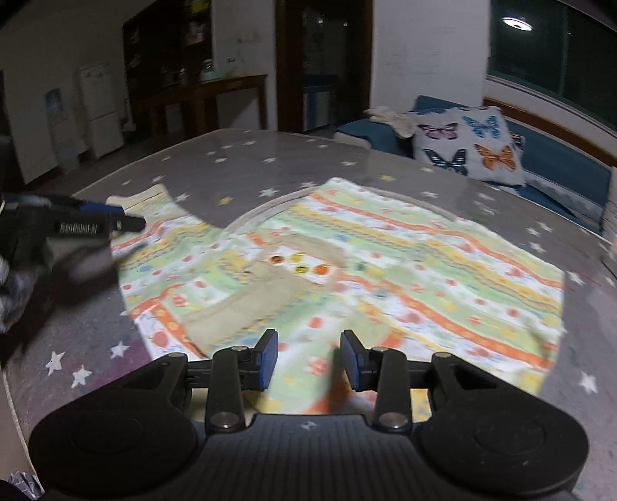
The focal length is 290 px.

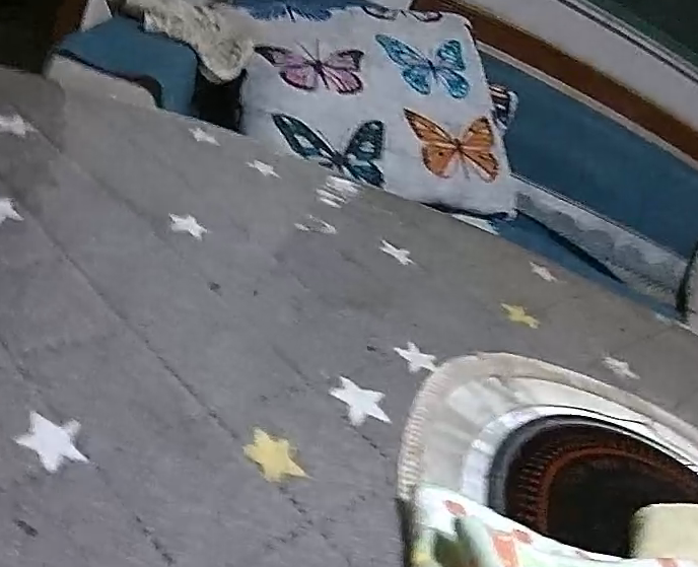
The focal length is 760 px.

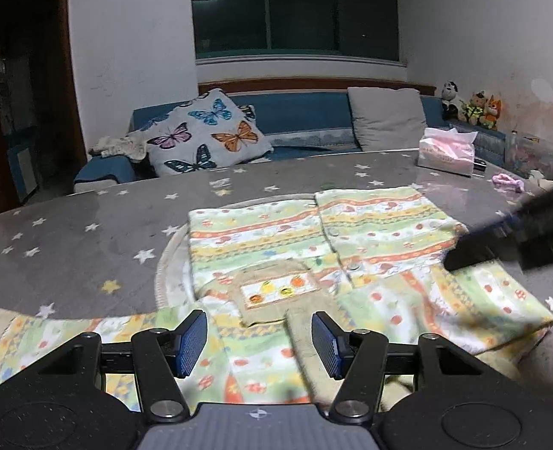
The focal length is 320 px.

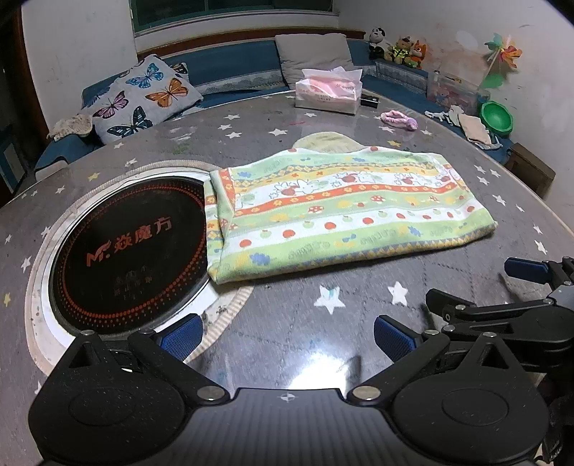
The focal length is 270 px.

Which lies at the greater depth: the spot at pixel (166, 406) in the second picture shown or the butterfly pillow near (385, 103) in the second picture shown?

Looks like the butterfly pillow near (385, 103) in the second picture shown.

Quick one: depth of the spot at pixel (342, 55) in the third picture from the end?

It's roughly 152.8 centimeters from the lens.

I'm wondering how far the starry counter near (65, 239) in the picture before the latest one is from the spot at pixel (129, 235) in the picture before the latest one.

Roughly 10.4 centimeters in a straight line.

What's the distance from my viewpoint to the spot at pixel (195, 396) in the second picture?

It's 26.9 centimeters away.

